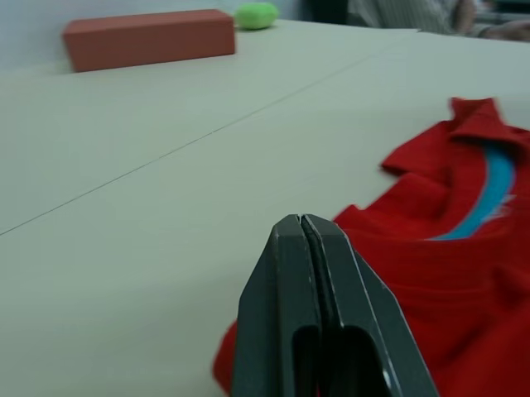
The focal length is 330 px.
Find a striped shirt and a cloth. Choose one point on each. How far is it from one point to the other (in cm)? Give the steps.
Striped shirt: at (429, 16), depth ~ 85.2 cm
Cloth: at (444, 237), depth ~ 15.5 cm
Offset across the image ~ 61.1 cm
Depth offset = 85.2 - 15.5 = 69.7 cm
Total distance = sqrt(offset across the image**2 + depth offset**2) = sqrt(61.1**2 + 69.7**2) = 92.7 cm
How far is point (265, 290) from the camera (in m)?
0.065
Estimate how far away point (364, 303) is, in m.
0.061
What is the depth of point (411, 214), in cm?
18.3
